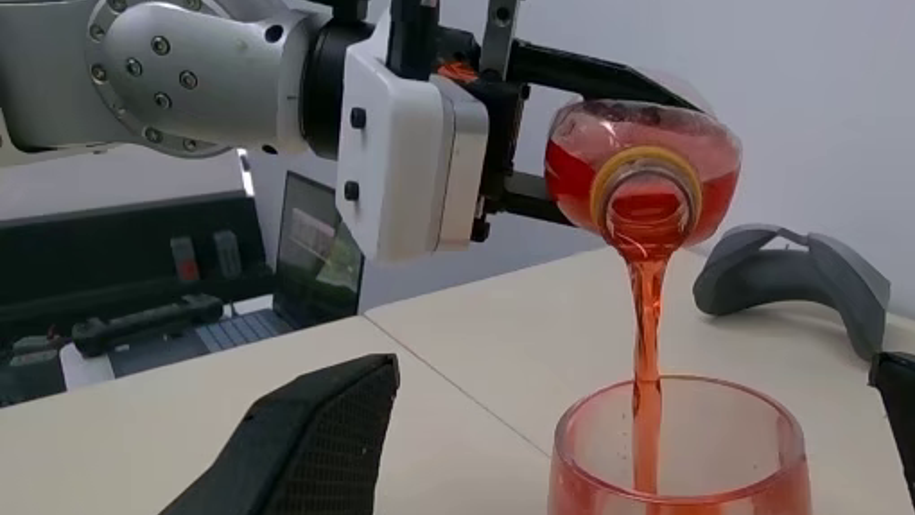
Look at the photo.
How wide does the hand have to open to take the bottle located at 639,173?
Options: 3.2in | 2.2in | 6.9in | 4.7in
2.2in

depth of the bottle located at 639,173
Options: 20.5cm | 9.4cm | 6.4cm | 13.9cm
20.5cm

